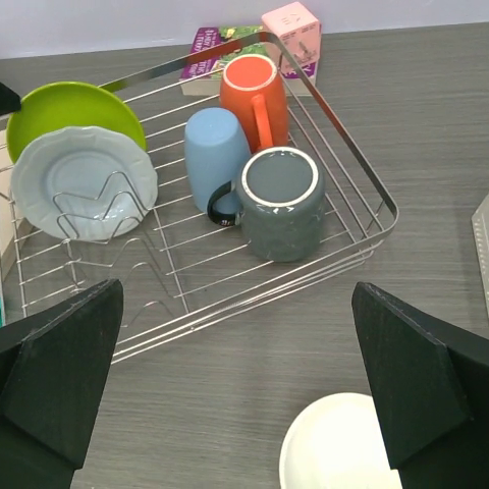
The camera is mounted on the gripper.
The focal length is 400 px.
remaining TCP advance to the lime-green plate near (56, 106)?

307mm.

The gripper must shift which way to line up with the lime-green plate, left or right?

Left.

Which way must you shift to be aligned with the rack near (191, 275): left or right?

Left.

What forward advance puts the fingertips level with the rack near (191, 275)?

188mm.

Which is in closer range of the fingertips, the orange mug or the light blue cup?

The light blue cup.

